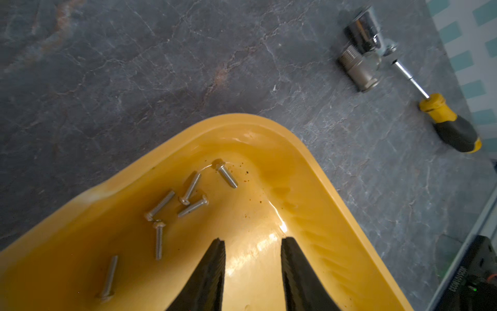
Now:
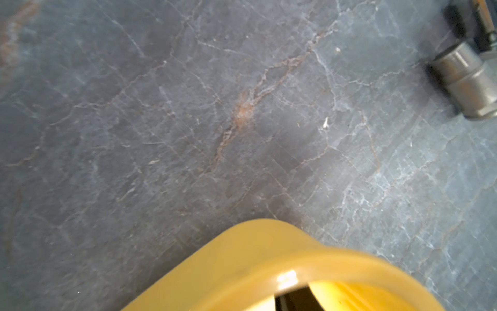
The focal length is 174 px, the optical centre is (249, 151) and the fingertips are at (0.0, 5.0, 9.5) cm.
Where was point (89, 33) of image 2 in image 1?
[118, 17]
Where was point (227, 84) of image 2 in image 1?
[209, 58]
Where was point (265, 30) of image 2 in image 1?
[233, 28]
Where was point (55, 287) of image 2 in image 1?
[88, 180]
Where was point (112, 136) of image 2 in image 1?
[132, 82]
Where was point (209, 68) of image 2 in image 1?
[197, 47]
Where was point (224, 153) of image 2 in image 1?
[208, 100]
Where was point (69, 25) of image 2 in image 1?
[105, 11]
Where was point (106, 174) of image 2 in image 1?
[127, 106]
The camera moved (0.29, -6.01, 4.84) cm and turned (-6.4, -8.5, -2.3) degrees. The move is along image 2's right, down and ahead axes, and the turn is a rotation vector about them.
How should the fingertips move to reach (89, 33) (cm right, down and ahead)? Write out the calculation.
Same point in image 1: (118, 17)
Lens distortion: small
Without the rotation = (118, 17) rotated by (6.4, 8.5, 2.3) degrees = (150, -6)
Shift in x = 150 - 89 = 61 px
Pixels from centre = 150 - 249 = -99 px
Depth = (focal length * move right - pixels from centre * move ahead) / shift = (174 * 0.29 - (-99) * 4.84) / 61 = (50.46 - (-479.16)) / 61 = 529.62 / 61 = 8.7 cm
Right of the camera: about -8.1 cm
Down from the camera: about -5.6 cm
Offset = (right, down, depth) - fingertips = (-8.1, -5.6, 8.7) - (0.0, 5.0, 9.5) = (-8.1, -10.6, -0.8) cm
Between the fingers? no
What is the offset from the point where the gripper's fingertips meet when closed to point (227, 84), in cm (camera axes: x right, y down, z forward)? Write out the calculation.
Same point in image 1: (209, 58)
Lens distortion: small
Without the rotation = (209, 58) rotated by (6.4, 8.5, 2.3) degrees = (238, 33)
Shift in y = 33 - 84 = -51 px
Pixels from centre = 33 - 151 = -118 px
Depth = (focal length * move down - pixels from centre * move ahead) / shift = (174 * (-6.01) - (-118) * 4.84) / (-51) = (-1045.74 - (-571.12)) / (-51) = -474.62 / (-51) = 9.3 cm
Right of the camera: about -1.2 cm
Down from the camera: about -3.4 cm
Offset = (right, down, depth) - fingertips = (-1.2, -3.4, 9.3) - (0.0, 5.0, 9.5) = (-1.2, -8.4, -0.2) cm
Between the fingers? no
